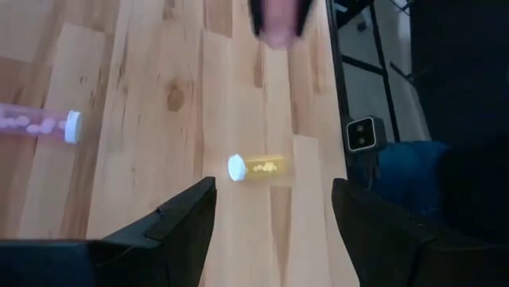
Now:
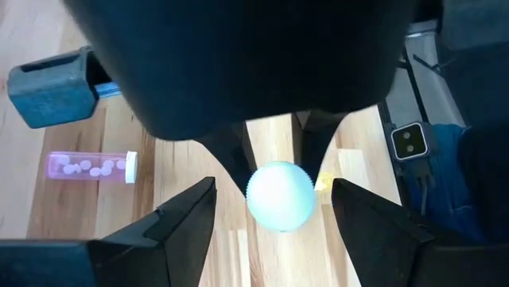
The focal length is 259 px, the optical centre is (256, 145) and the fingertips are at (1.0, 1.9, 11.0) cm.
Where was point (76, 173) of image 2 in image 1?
[11, 128]
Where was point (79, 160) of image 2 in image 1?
[16, 115]
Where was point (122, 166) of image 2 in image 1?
[64, 125]
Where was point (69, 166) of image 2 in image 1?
[3, 119]
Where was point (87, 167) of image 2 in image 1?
[24, 123]
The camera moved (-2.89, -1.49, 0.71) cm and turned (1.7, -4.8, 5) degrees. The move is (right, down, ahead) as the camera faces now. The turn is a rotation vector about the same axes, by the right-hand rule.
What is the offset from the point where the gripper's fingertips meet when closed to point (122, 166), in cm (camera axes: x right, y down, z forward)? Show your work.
In image 1: (64, 125)
Lens distortion: small, but there's too little parallax to triangulate reliably
Estimated depth: about 22.5 cm
Right of the camera = (x - centre x) * depth / focal length = (122 - 256) * 22.5 / 259 = -11.6 cm
Down from the camera = (y - centre y) * depth / focal length = (166 - 145) * 22.5 / 259 = 1.8 cm
Offset = (right, down, depth) - fingertips = (-11.6, 1.8, 22.5) - (1.0, 1.9, 11.0) = (-12.6, -0.1, 11.5) cm
Between the fingers? no
